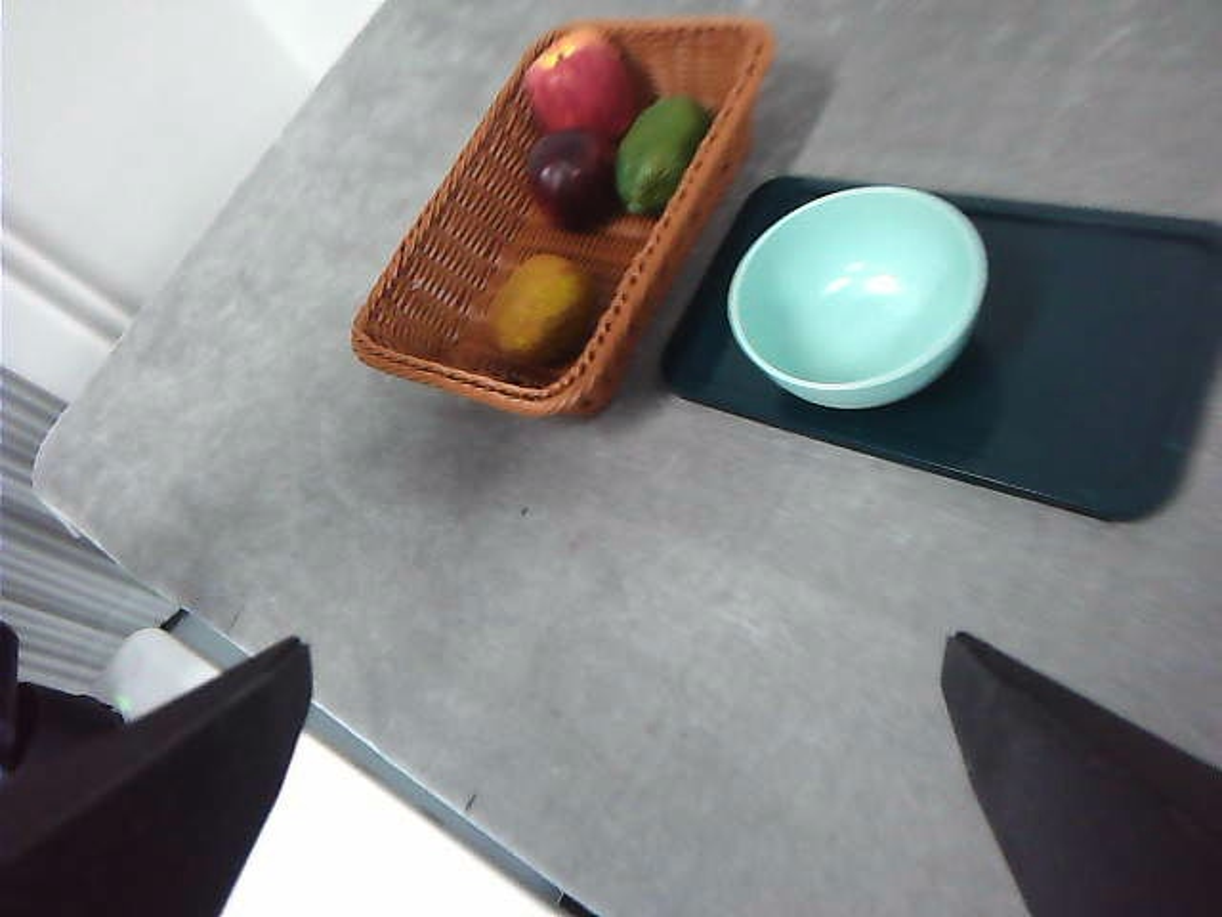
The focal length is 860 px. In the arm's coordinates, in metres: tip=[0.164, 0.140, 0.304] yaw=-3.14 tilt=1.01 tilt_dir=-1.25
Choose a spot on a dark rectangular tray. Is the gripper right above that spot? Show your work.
Dark rectangular tray: at (1066, 405)
Spot straight below the gripper: (941, 881)
Gap right in the image: about 0.093 m
Gap up in the image: about 0.199 m
Image right, in the arm's axes = (cos(yaw), sin(yaw)) = (cos(-3.14), sin(-3.14)) = (-1.000, -0.002)
Image up, in the arm's axes = (-sin(yaw), cos(yaw)) = (0.002, -1.000)
Move = gap right * image right + gap up * image up = 0.093 * (-1.000, -0.002) + 0.199 * (0.002, -1.000) = (-0.093, -0.199) m
Target = tip + move = (0.164, 0.140) + (-0.093, -0.199) = (0.071, -0.059) m
Distance to move = sqrt((-0.093)^2 + (-0.199)^2) = 0.220 m
Lined up (within 0.02 m)? 0.220 >= 0.02, so no
